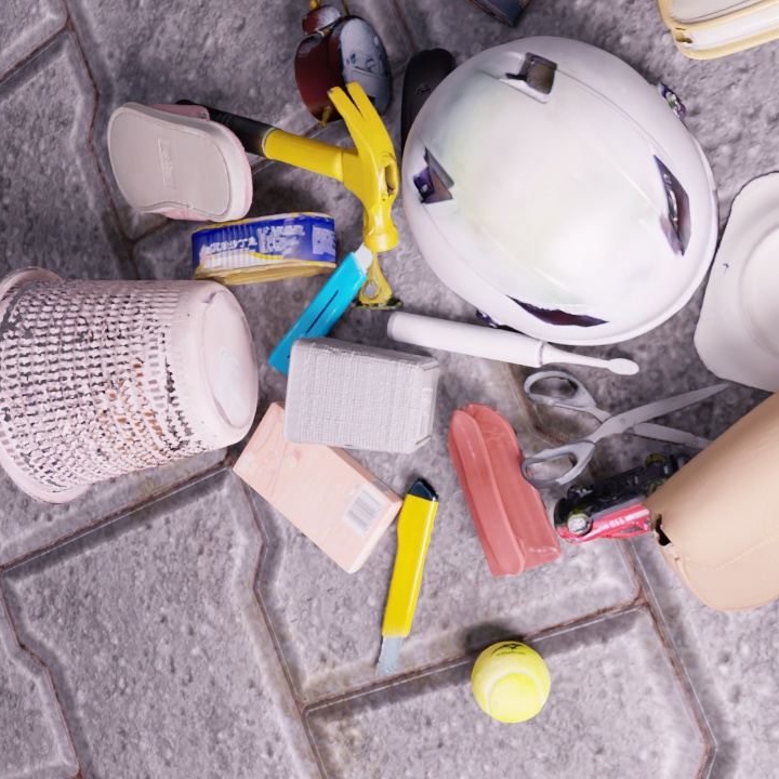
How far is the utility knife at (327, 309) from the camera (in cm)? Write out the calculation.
Edge pixels: (370, 251), (278, 370)
Real size across the line of sight ≈ 13.8 cm
Size in the image = sqrt((370 - 278)^2 + (370 - 251)^2) = 150 px
Focal length ≈ 990 px
Distance = focal length * real size / size in the image = 990 * 13.8 / 150 = 91.1 cm
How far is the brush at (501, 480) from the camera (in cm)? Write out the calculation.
Edge pixels: (466, 404), (530, 568)
Real size across the line of sight ≈ 14.7 cm
Size in the image = sqrt((530 - 466)^2 + (568 - 404)^2) = 176 px
Distance = focal length * real size / size in the image = 990 * 14.7 / 176 = 82.7 cm
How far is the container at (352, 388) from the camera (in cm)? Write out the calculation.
Edge pixels: (285, 397), (437, 397)
Real size across the line of sight ≈ 13.2 cm
Size in the image = 437 - 285 = 152 px
Distance = focal length * real size / size in the image = 990 * 13.2 / 152 = 86.0 cm
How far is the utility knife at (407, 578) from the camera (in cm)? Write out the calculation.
Edge pixels: (425, 479), (383, 677)
Real size across the line of sight ≈ 18.4 cm
Size in the image = sqrt((425 - 383)^2 + (677 - 479)^2) = 202 px
Distance = focal length * real size / size in the image = 990 * 18.4 / 202 = 90.2 cm
